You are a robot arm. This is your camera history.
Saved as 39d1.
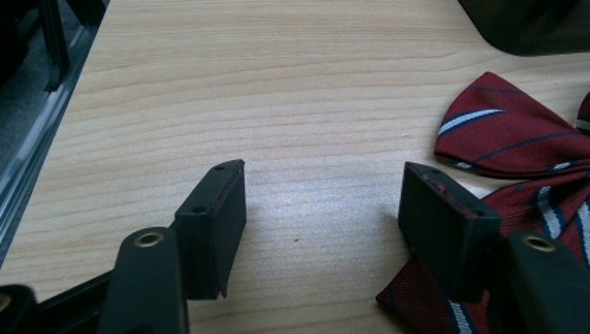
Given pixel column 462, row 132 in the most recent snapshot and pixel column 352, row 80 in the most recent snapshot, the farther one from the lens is pixel column 352, row 80 in the most recent snapshot.
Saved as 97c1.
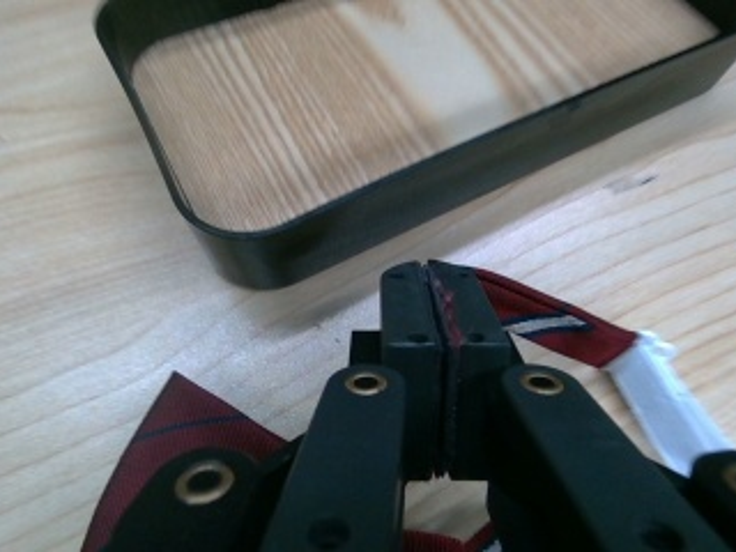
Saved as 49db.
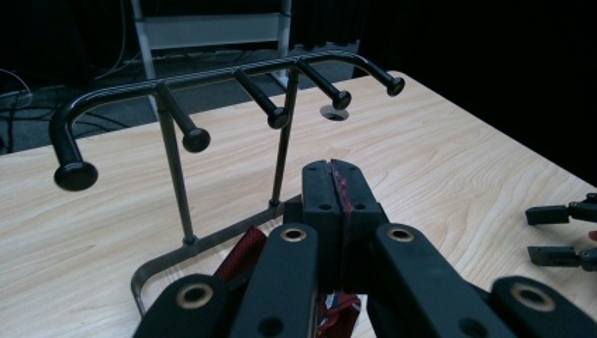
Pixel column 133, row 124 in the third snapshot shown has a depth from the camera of 56.5 inches.
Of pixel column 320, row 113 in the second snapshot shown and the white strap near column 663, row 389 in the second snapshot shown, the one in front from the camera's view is the white strap near column 663, row 389 in the second snapshot shown.
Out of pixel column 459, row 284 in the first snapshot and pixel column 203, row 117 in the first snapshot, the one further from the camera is pixel column 203, row 117 in the first snapshot.
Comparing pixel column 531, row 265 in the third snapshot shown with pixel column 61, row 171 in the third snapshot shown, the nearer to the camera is pixel column 61, row 171 in the third snapshot shown.
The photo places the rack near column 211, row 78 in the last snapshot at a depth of 6.8 inches.
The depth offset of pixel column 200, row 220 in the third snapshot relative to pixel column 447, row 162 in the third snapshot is -5.0 inches.
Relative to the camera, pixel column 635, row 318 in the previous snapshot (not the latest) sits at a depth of 5.5 inches.
